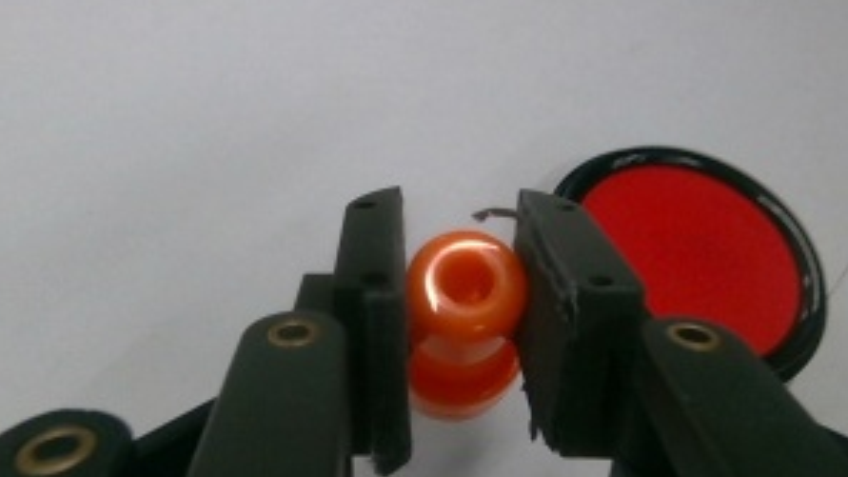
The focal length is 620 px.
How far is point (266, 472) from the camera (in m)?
0.056
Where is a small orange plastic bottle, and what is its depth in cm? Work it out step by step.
Location: (463, 292)
Endpoints: (466, 232), (466, 418)
Span in the image = 418 − 232 = 186 px
Actual span ≈ 3.3 cm
Distance from the camera = focal length × actual span / span in the image = 620 × 3.3 / 186 = 11.0 cm
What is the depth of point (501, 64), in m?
0.186
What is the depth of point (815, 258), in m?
0.145
